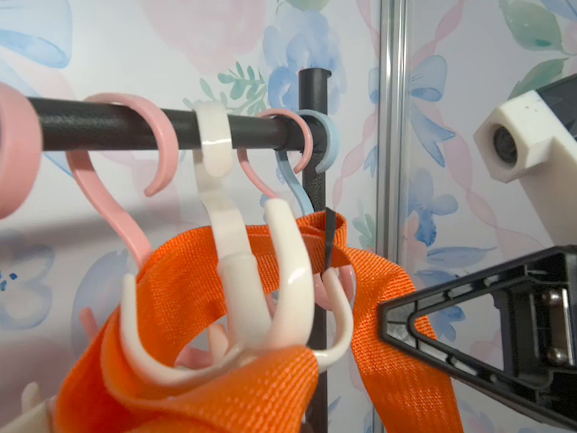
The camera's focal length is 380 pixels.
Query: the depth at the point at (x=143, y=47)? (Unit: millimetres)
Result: 340 millimetres
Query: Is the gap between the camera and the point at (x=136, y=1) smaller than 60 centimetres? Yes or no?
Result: yes
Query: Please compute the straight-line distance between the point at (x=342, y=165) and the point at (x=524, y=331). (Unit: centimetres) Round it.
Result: 42 centimetres
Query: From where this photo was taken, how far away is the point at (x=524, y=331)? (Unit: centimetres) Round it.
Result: 16 centimetres
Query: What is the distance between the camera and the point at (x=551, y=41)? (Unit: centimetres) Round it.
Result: 46 centimetres
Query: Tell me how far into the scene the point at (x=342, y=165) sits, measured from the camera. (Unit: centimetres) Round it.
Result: 56 centimetres
